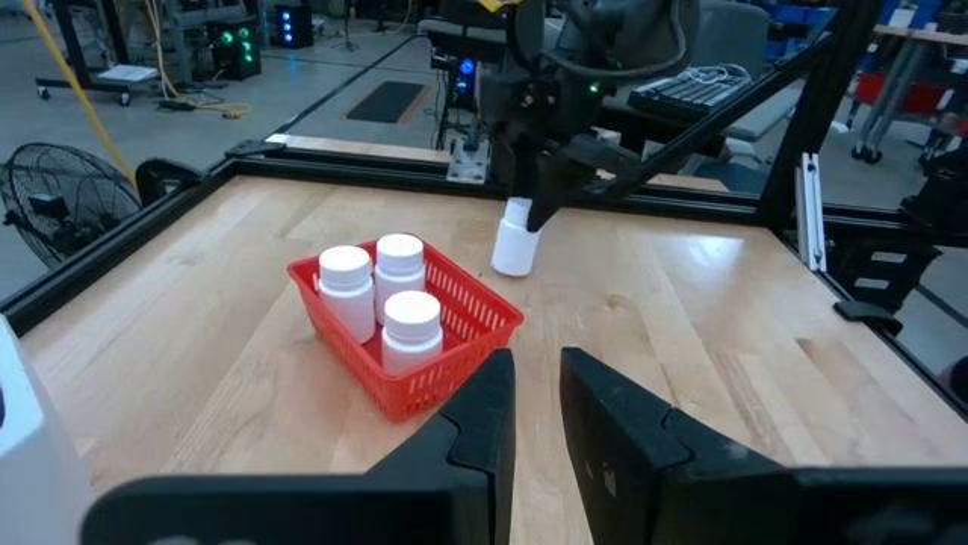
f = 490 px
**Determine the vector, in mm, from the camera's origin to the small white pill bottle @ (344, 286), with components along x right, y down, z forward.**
(-104, 7, 354)

